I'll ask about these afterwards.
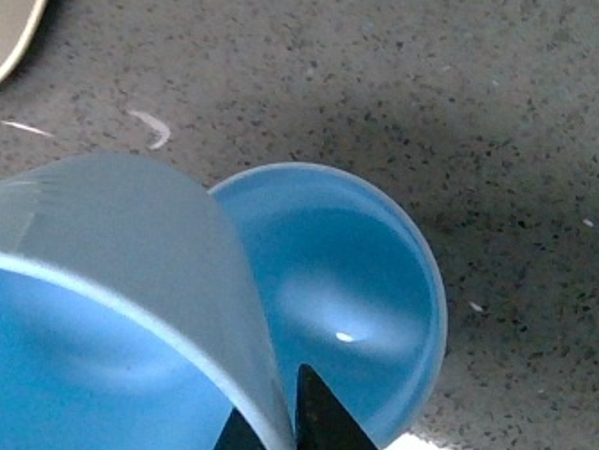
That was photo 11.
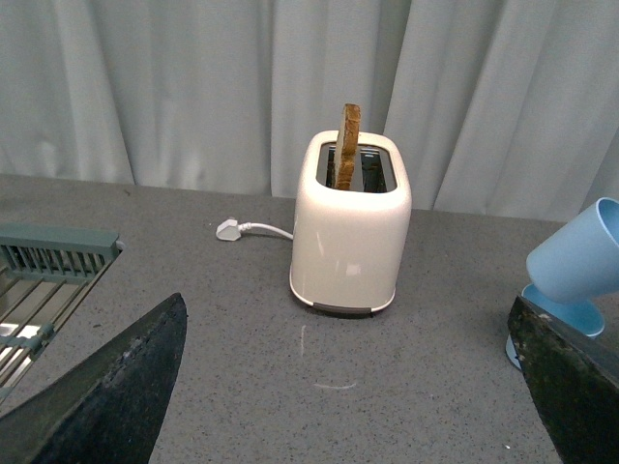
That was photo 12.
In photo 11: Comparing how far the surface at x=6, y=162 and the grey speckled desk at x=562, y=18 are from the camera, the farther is the surface at x=6, y=162.
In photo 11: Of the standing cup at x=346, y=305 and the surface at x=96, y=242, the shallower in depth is the surface at x=96, y=242.
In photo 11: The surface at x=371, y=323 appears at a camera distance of 22.2cm.
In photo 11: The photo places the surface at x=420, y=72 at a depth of 26.0cm.
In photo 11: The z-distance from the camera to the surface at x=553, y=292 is 24.3cm.
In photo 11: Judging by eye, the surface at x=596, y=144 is 24.3cm from the camera.
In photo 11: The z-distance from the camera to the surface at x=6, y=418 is 14.2cm.
